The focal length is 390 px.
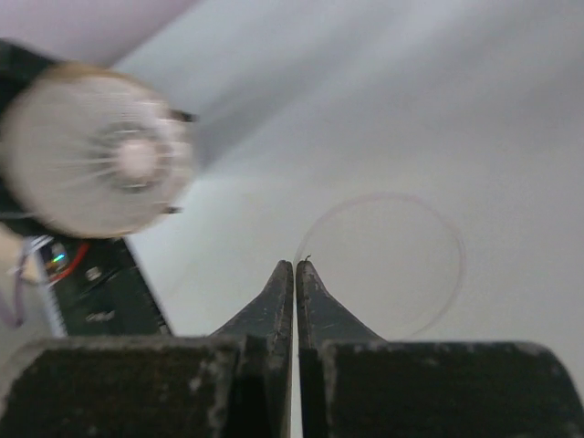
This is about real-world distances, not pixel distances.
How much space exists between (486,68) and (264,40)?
324 mm

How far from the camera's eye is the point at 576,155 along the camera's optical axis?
0.41m

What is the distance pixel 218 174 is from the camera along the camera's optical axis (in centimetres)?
53.0

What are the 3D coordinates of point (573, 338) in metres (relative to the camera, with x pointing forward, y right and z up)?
(0.350, 0.255, -0.108)

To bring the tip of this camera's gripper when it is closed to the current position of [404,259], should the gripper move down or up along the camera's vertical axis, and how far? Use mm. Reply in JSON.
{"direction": "down", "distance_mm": 25}

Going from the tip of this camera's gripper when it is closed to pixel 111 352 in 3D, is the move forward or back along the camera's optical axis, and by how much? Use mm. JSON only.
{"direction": "back", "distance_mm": 115}

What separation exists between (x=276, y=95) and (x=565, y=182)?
1.216 feet

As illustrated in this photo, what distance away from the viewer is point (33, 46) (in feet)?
2.09

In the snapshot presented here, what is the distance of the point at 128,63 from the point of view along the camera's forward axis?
0.68 meters

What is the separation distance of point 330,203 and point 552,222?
232 millimetres

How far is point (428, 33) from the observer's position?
528 mm

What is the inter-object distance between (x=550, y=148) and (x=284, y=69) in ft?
1.18

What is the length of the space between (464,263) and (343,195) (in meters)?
0.15

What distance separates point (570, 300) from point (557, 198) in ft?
0.35

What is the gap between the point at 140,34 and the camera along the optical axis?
71.2 centimetres

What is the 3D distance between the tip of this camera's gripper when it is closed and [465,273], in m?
0.31

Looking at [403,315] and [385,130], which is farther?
[385,130]

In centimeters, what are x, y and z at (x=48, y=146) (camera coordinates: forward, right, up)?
(25.1, -15.6, 4.7)

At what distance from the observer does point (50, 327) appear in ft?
1.66

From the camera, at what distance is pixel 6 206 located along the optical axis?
25.1 centimetres

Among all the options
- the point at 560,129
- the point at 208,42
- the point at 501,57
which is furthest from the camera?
the point at 208,42

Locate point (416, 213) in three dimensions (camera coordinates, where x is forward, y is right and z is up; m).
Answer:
(0.434, 0.138, 0.006)

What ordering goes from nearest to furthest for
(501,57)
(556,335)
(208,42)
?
(556,335), (501,57), (208,42)

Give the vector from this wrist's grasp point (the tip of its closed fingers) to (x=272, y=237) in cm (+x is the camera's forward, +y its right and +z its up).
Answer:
(32.2, -2.4, -0.4)

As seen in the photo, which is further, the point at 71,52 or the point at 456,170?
the point at 71,52

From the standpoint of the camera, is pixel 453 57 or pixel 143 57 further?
pixel 143 57

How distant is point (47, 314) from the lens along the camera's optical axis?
1.688ft
